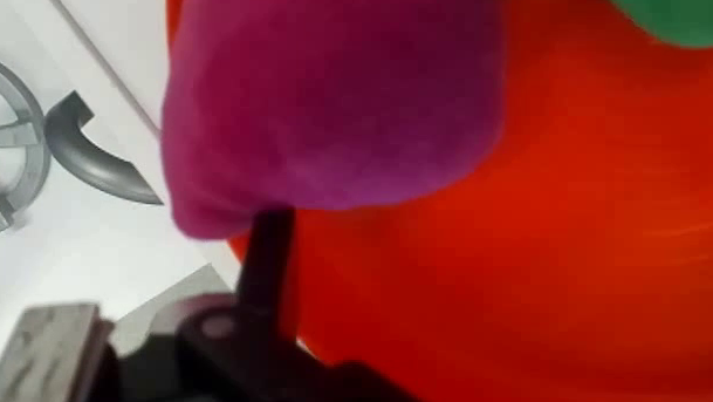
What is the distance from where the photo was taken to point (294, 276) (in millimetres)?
145

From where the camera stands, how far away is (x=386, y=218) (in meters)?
0.187

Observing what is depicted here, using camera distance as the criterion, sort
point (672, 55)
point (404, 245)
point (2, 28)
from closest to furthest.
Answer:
point (672, 55) < point (404, 245) < point (2, 28)

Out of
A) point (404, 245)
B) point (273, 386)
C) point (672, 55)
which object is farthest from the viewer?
point (404, 245)

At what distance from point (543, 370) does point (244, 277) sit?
89 millimetres

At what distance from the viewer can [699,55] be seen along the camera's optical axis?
167mm

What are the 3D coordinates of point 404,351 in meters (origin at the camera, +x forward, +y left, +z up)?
(0.192, -0.011, -0.033)

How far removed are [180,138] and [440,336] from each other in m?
0.079

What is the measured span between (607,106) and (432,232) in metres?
0.046

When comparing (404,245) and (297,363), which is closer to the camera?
(297,363)

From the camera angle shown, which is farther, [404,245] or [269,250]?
[404,245]

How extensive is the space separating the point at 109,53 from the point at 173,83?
5.3cm

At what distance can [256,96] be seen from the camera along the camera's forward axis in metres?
0.138

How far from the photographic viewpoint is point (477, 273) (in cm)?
18.9

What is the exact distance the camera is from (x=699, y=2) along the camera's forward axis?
0.462 feet

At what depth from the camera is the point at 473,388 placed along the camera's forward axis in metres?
0.193

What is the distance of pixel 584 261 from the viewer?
18.6 cm

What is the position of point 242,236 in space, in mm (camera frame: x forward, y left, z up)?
(174, 23, -7)

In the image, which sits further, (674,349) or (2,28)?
(2,28)

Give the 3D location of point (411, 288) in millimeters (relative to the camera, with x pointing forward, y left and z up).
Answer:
(191, -12, -19)

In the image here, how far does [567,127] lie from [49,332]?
0.357ft

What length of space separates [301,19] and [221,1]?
1.4 cm

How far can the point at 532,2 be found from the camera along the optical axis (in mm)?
168
